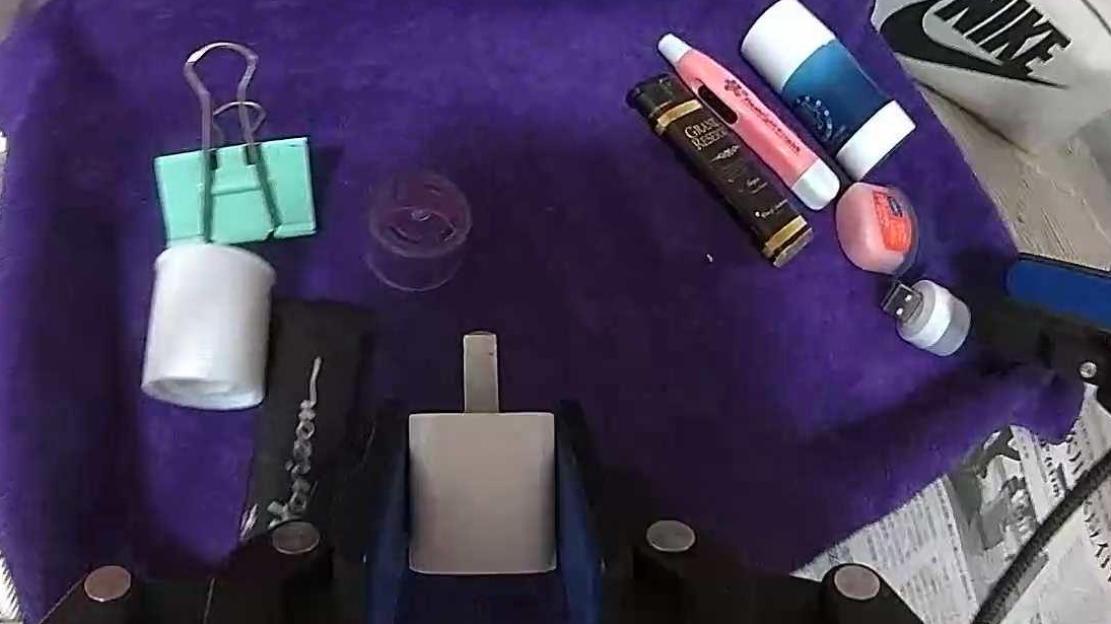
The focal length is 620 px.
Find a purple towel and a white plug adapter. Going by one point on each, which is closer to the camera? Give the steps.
Purple towel: at (490, 83), depth ≈ 20.7 cm
White plug adapter: at (482, 490), depth ≈ 10.2 cm
Depths: 10.2 < 20.7
Answer: white plug adapter
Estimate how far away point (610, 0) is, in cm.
22.3
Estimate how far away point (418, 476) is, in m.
0.103
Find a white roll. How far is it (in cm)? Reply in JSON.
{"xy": [208, 328], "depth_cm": 12.4}
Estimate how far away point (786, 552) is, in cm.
14.2
